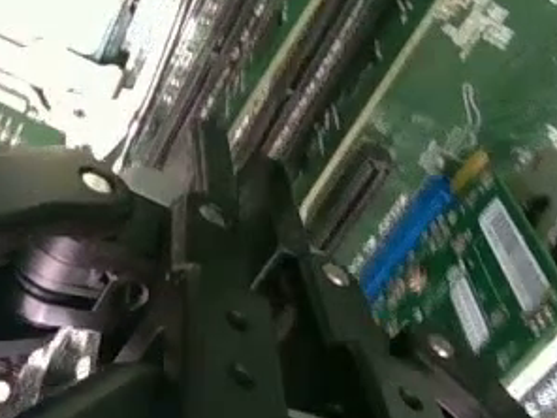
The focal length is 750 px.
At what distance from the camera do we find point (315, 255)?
5.22 inches

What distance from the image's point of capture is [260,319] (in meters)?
0.10

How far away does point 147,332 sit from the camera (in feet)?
0.34

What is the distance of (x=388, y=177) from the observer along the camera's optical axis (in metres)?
0.20

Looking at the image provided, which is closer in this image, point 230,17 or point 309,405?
point 309,405

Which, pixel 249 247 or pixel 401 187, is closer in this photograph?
pixel 249 247

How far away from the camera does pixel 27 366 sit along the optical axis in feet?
0.75

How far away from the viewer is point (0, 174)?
0.326ft

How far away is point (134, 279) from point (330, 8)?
0.09 metres

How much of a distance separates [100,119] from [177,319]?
108 millimetres

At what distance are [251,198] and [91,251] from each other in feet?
0.14

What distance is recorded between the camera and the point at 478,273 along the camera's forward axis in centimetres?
16.5

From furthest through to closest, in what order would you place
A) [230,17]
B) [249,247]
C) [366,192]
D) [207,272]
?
[366,192] > [230,17] > [249,247] > [207,272]

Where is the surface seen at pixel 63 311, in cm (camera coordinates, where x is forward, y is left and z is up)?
(10.5, 3.1, -1.5)

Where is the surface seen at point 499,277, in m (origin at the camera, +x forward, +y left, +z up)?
(0.158, -0.044, -0.014)

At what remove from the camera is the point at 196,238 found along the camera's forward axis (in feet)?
0.37

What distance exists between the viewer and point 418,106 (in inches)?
7.54

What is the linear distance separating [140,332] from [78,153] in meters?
0.03

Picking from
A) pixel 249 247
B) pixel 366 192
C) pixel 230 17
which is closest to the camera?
pixel 249 247

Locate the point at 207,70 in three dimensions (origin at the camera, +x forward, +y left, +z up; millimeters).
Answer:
(184, 18, 34)

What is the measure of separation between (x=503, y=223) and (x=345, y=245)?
55 mm

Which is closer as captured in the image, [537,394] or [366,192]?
[537,394]
